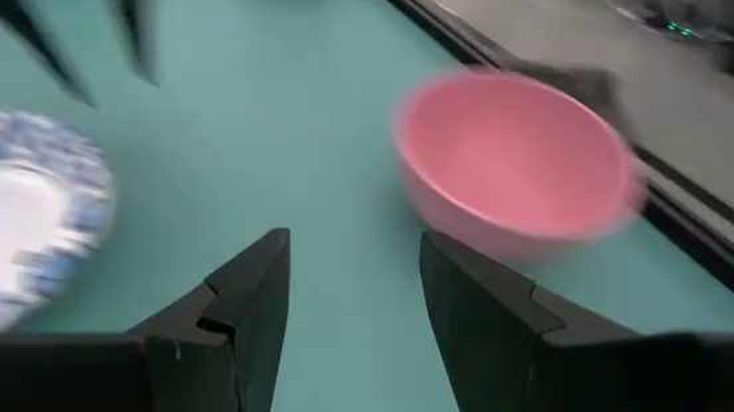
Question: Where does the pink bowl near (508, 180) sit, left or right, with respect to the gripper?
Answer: right

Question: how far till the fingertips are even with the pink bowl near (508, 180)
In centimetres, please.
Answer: approx. 21.9 cm

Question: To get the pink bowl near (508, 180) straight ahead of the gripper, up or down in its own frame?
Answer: down

